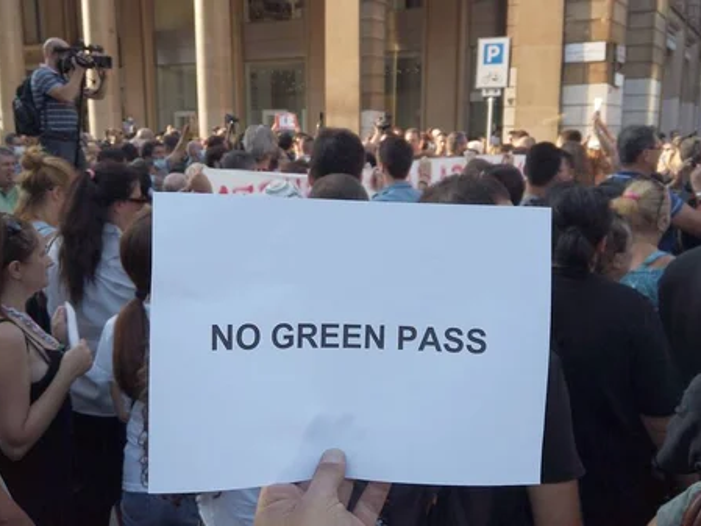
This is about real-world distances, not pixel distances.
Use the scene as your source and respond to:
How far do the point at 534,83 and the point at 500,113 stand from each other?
5518mm

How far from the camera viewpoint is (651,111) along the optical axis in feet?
55.8

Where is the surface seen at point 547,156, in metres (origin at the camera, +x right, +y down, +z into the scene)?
(1.30, -0.70, 4.72)

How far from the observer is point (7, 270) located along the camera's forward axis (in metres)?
2.50

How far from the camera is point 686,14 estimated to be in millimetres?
23175

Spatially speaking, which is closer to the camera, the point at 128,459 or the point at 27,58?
the point at 128,459

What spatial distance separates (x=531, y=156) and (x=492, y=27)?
58.0ft

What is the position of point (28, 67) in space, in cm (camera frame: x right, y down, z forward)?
(-1288, -782, 2903)

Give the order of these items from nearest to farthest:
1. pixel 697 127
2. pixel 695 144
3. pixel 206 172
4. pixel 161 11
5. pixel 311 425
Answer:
1. pixel 311 425
2. pixel 206 172
3. pixel 695 144
4. pixel 161 11
5. pixel 697 127

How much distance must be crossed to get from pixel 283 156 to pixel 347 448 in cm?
673

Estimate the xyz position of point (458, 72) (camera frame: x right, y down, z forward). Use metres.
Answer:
(3.22, -5.69, 21.41)

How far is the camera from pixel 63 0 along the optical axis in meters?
28.0

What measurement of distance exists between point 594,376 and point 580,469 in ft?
2.19

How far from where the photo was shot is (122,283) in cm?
327

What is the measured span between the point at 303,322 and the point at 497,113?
20.4 meters

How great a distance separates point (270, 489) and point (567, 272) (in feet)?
4.98

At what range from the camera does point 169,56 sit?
25.8 metres

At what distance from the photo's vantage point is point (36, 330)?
2.50 metres

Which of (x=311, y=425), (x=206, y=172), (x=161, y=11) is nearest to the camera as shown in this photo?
(x=311, y=425)

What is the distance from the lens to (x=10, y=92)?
2160 cm

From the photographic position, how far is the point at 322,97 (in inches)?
917

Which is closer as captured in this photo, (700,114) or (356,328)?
(356,328)
